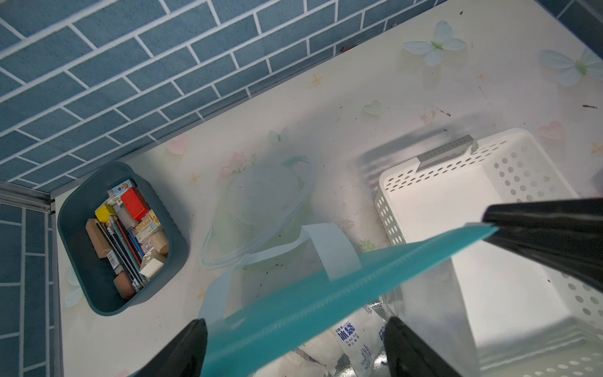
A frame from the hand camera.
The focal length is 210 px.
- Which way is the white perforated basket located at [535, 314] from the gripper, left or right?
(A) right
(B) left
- (A) right
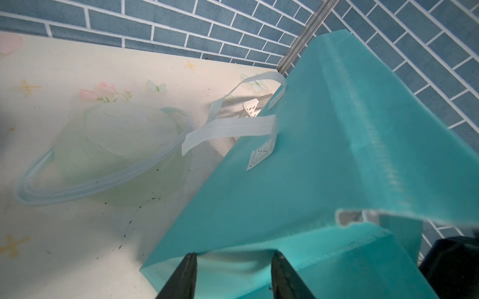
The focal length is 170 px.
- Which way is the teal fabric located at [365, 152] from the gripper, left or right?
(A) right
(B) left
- (A) right
